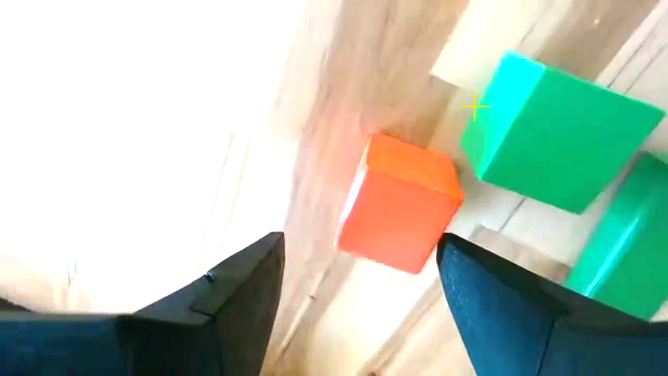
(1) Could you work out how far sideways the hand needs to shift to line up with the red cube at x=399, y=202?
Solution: 0.008 metres right
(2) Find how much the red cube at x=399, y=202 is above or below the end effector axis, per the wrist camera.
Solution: 0.019 metres up
